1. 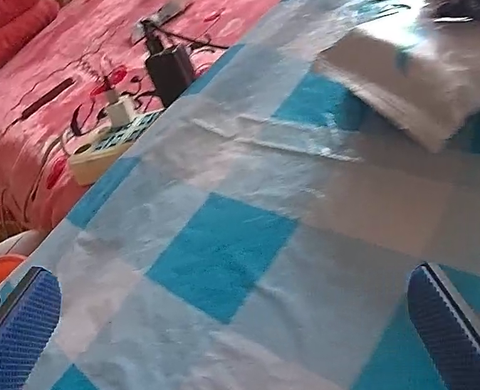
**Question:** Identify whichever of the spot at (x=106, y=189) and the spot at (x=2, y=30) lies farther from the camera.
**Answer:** the spot at (x=2, y=30)

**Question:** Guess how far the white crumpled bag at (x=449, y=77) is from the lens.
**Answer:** 0.151 m

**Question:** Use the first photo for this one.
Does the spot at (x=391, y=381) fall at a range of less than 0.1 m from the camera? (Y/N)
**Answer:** N

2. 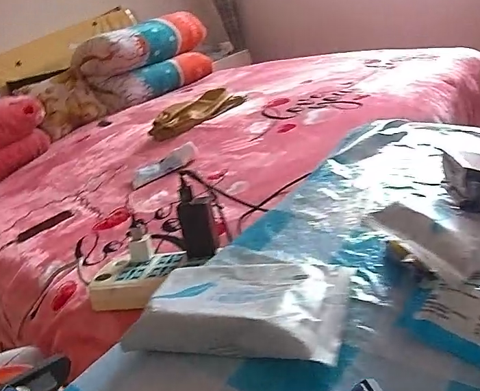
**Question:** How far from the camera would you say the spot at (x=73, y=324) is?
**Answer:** 0.493 m

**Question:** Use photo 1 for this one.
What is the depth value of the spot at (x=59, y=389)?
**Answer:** 0.180 m

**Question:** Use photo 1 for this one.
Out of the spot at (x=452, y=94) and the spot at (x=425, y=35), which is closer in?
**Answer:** the spot at (x=452, y=94)

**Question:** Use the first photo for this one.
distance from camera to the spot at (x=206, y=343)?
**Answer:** 0.170 m

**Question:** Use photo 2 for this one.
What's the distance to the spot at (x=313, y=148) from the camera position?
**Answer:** 0.782 m

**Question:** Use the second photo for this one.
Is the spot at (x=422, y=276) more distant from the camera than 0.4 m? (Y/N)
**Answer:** N

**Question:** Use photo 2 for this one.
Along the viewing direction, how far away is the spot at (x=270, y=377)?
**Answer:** 0.221 m

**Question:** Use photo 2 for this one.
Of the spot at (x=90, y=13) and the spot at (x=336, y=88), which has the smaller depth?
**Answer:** the spot at (x=336, y=88)

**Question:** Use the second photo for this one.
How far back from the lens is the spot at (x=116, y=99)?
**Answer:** 2.031 m

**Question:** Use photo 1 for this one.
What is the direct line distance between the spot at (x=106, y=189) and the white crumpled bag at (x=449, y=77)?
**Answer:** 0.196 m

